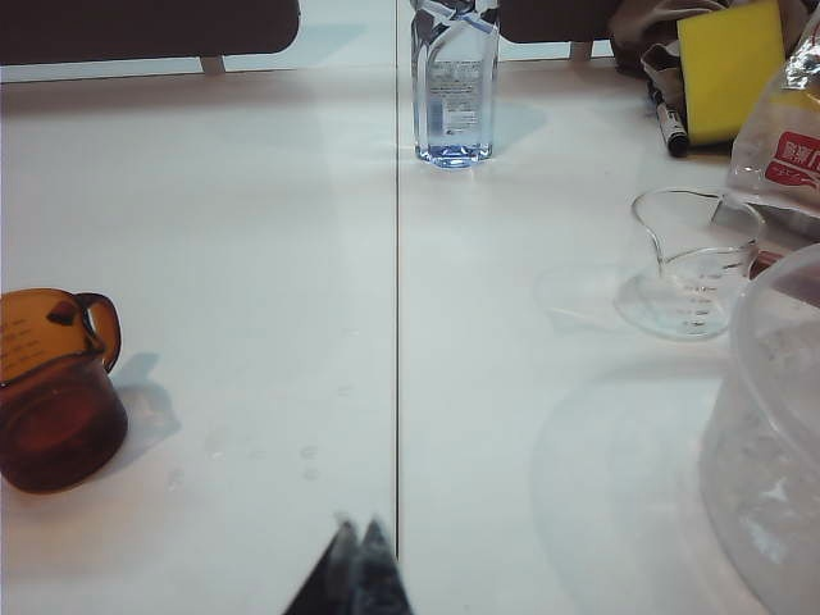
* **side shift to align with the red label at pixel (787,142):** Right by 21.6 centimetres.
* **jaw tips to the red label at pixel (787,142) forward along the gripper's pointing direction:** 27.9 centimetres.
